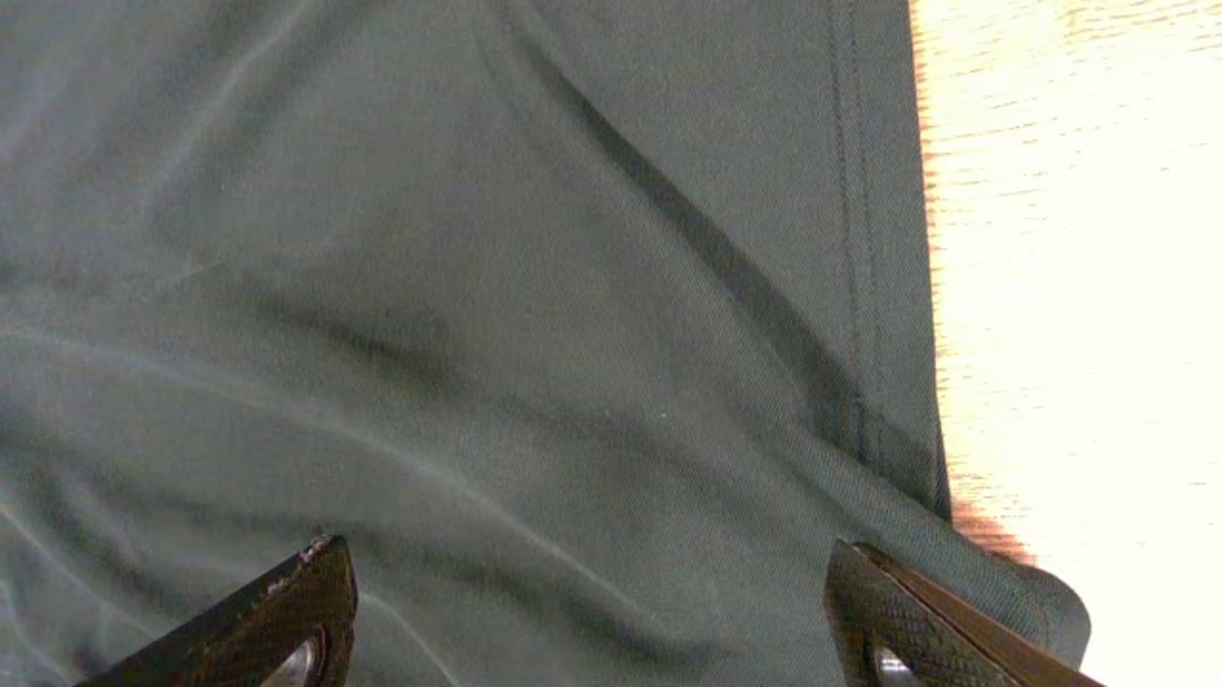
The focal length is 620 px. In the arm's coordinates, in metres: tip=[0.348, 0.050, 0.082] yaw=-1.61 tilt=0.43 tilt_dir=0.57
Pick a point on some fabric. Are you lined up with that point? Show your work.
Fabric: pixel (464, 266)
Going straight down, the gripper lands at: (685, 434)
Gap right in the picture ≈ -0.072 m
Gap up in the picture ≈ 0.050 m
Picture right, in the arm's axes = (cos(yaw), sin(yaw)) = (cos(-1.61), sin(-1.61)) = (-0.039, -0.999)
Picture up, in the arm's axes = (-sin(yaw), cos(yaw)) = (0.999, -0.039)
Move = gap right × picture right + gap up × picture up = -0.072 × (-0.039, -0.999) + 0.050 × (0.999, -0.039) = (0.053, 0.070) m
New position = tip + move = (0.348, 0.050) + (0.053, 0.070) = (0.401, 0.120) m
Length of the move = √(0.053² + 0.070²) = 0.088 m
Lined up (within 0.02 m)? 0.088 ≥ 0.02, so no
